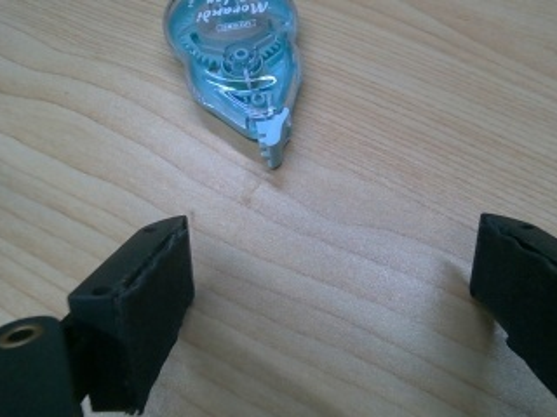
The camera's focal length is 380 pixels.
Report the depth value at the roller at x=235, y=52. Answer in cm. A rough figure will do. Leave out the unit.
13
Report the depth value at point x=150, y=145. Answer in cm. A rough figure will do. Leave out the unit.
13
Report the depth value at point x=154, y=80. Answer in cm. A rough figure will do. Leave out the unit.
15
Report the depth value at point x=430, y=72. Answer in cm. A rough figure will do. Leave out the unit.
14
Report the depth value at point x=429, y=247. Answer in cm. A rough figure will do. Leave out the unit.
11
